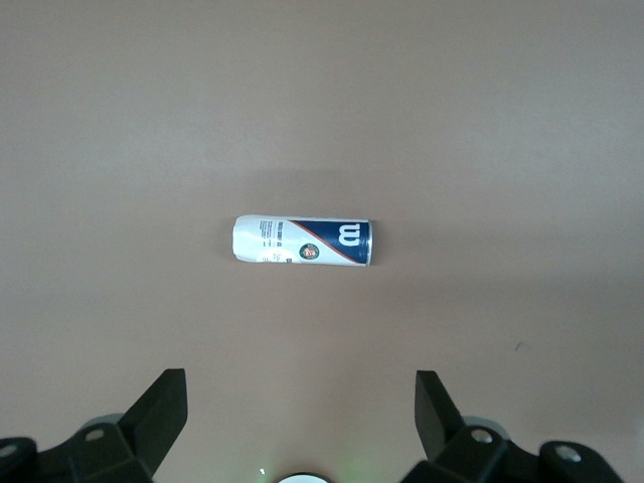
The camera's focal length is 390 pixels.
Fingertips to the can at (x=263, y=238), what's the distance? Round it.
44 cm

